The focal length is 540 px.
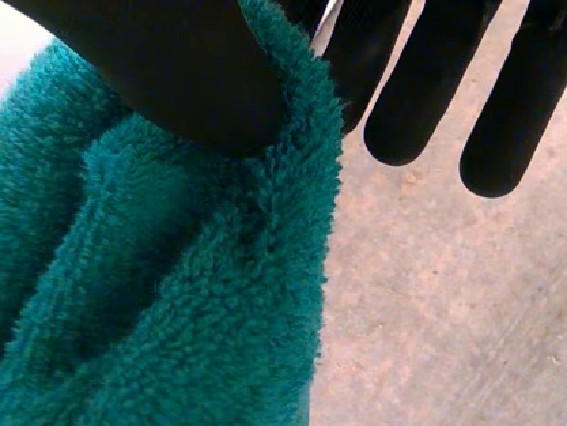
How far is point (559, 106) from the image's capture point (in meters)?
0.69

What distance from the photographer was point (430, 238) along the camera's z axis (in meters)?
0.76

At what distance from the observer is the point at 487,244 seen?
0.71m

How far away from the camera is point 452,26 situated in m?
0.14

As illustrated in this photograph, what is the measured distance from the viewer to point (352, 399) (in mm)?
775

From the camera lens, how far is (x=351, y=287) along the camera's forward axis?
0.81 metres

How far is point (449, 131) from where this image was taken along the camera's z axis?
777 millimetres

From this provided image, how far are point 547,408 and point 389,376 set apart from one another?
207mm

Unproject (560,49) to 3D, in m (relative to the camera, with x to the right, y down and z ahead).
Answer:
(0.067, -0.039, 0.122)

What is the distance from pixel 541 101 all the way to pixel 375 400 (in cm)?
69.7

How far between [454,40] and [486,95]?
673 mm

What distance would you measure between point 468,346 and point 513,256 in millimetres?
131

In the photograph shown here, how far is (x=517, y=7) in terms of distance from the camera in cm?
75.3

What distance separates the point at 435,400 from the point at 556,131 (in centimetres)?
39.2

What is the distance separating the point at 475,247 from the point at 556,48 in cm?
63.3

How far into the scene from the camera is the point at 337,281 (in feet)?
2.73

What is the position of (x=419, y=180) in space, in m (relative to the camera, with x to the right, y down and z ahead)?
(0.204, -0.049, 0.788)

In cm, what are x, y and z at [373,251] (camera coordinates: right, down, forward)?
(13.6, 5.7, 80.8)
